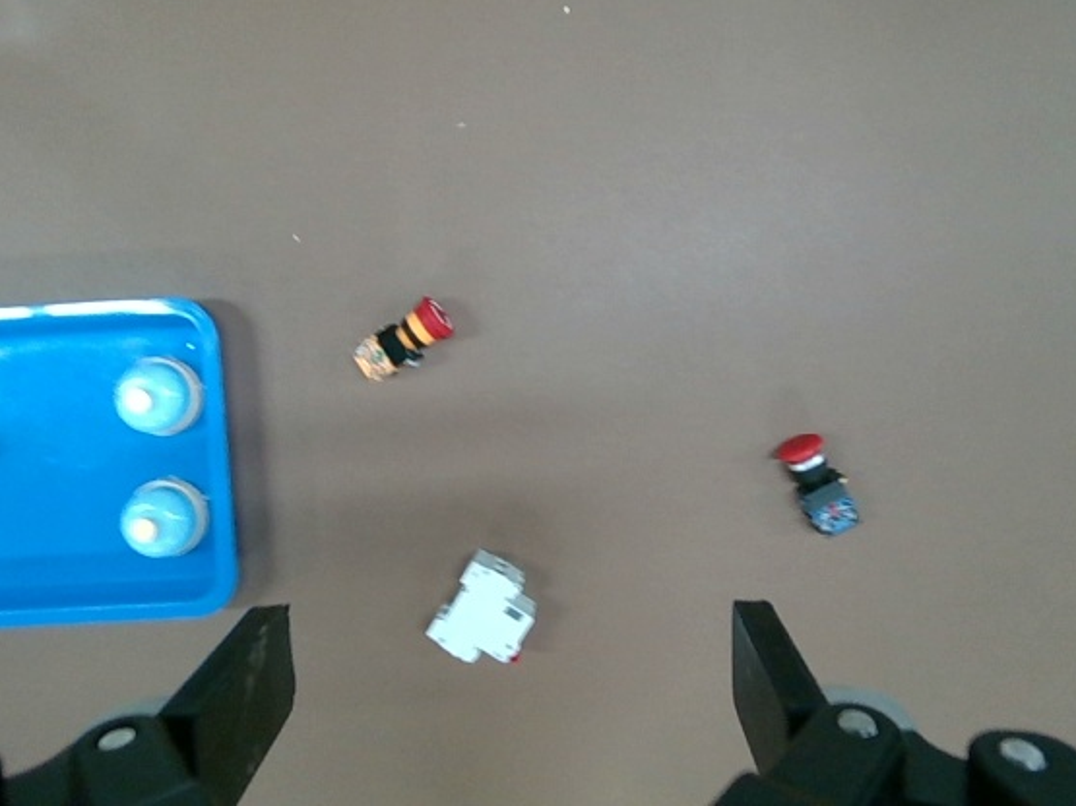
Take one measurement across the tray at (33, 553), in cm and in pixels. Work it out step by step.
True span ≈ 26.3 cm
Edge pixels: (72, 302), (88, 620)
Apparent span = √((88 − 72)² + (620 − 302)²) = 318 px
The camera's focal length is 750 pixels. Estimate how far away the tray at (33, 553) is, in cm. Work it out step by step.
Distance = focal length × true span ÷ apparent span = 750 × 26.3 ÷ 318 = 62.0 cm
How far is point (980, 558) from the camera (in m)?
0.624
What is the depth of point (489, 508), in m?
0.635
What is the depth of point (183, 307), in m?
0.599
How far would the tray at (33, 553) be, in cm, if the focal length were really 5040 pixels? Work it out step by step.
Distance = focal length × true span ÷ apparent span = 5040 × 26.3 ÷ 318 = 416.8 cm
